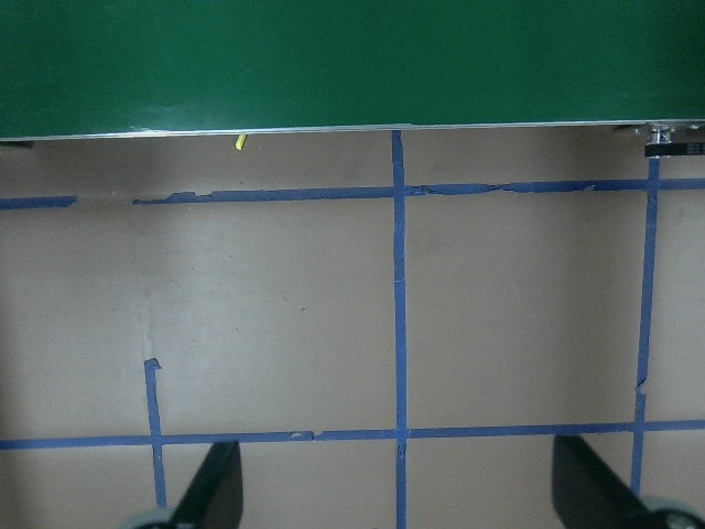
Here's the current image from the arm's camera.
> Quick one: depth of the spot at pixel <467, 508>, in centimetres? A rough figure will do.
52 centimetres
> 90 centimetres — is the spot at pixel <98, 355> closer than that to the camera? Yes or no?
Yes
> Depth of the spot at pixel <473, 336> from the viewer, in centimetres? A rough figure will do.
50 centimetres
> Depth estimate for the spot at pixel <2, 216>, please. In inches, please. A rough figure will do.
19 inches
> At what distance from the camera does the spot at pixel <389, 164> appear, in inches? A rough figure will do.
19 inches
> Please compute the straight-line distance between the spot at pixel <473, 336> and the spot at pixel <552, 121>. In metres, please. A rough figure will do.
0.21 metres
